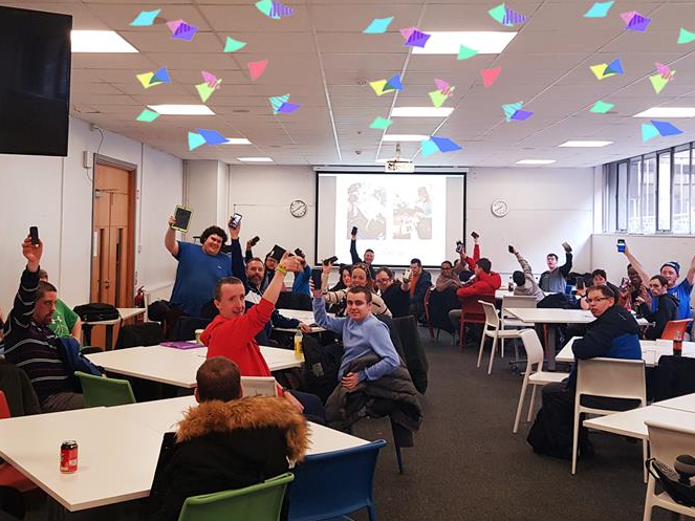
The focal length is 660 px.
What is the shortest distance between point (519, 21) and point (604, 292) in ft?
6.74

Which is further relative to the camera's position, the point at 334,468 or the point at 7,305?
the point at 7,305

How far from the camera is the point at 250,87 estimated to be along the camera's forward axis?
620 cm

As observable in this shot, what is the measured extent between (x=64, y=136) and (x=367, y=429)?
11.5ft

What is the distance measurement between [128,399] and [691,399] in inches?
125

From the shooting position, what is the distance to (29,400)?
375 cm

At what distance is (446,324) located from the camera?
10260 mm

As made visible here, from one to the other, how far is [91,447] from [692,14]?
162 inches

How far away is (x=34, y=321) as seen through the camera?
4.32 m

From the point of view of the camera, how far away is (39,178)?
22.5 feet

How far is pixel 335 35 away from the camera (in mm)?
4489

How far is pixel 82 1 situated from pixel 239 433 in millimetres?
2939

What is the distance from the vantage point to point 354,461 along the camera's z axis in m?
2.65

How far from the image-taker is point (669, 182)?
1117 cm

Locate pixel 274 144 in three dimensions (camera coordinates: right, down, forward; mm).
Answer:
(-1174, -1860, 10469)

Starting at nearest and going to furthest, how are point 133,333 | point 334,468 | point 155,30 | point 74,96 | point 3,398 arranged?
point 334,468 < point 3,398 < point 155,30 < point 133,333 < point 74,96

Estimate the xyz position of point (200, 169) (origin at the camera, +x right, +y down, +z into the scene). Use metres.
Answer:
(-3.00, -1.86, 13.38)

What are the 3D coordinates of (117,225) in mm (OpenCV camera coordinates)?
(-3440, -522, 9839)

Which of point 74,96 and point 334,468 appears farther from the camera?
point 74,96

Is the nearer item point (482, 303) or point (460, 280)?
point (482, 303)

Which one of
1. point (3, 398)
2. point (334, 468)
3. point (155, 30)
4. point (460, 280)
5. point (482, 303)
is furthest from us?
point (460, 280)

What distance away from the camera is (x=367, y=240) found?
13.9 m

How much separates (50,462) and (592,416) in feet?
13.3
